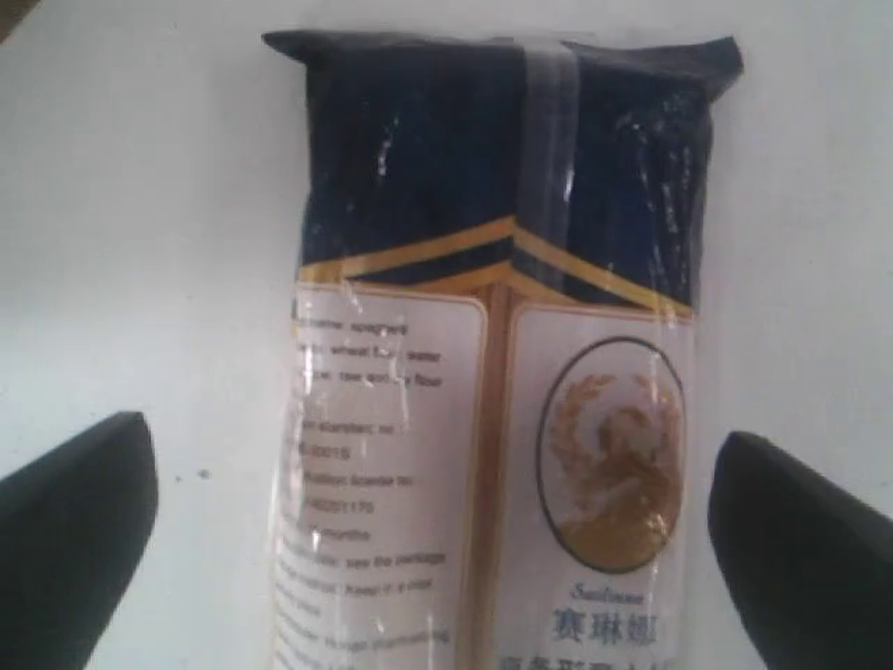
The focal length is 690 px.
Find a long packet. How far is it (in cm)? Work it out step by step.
Position in the image: (482, 492)
Edge pixels: (296, 350), (692, 350)
Apparent size = 692 - 296 = 396 px
True size ≈ 7.5 cm
Distance from the camera = focal length * true size / apparent size = 690 * 7.5 / 396 = 13.1 cm
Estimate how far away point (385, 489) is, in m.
0.124
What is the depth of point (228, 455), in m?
0.160
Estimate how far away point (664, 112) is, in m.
0.135
